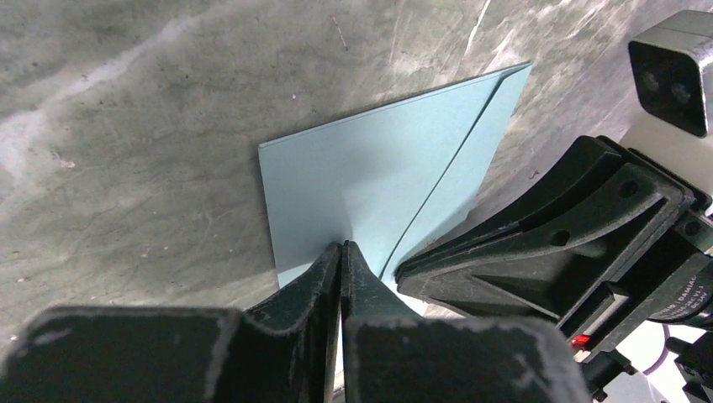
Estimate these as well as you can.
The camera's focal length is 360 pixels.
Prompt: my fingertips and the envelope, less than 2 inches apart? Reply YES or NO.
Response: YES.

